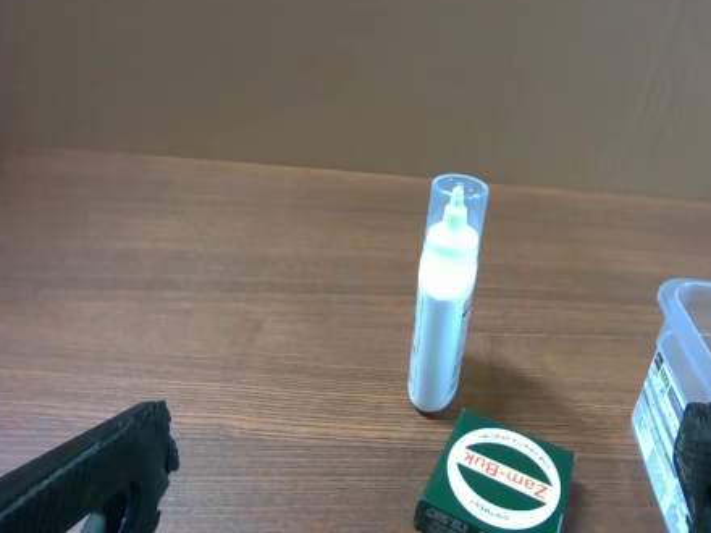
Is the small green Zam-Buk box at pixel (500, 482) to the right of the gripper?
Yes
Along the horizontal axis, is the small spray bottle to the left of the gripper?
No
Is the gripper's fingertip position short of the small spray bottle after moving 100 millimetres forward?
Yes
Which vertical image direction should the gripper follow to line up with the small green Zam-Buk box at pixel (500, 482)?
Down
Where is the small spray bottle vertically in the frame compared to the small green Zam-Buk box at pixel (500, 482), up or down?
Up
